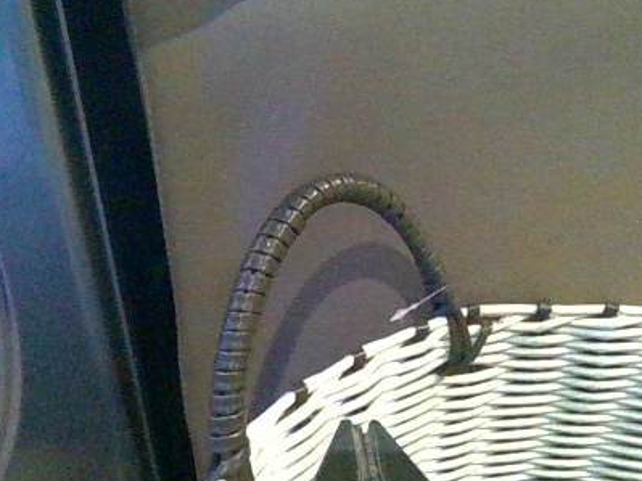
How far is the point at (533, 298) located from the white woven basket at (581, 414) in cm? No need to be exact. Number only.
7
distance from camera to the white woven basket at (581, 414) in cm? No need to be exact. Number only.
33
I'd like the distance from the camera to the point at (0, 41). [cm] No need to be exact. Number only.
24
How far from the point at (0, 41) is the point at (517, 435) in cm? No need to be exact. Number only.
30
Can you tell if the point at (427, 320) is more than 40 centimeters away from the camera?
No
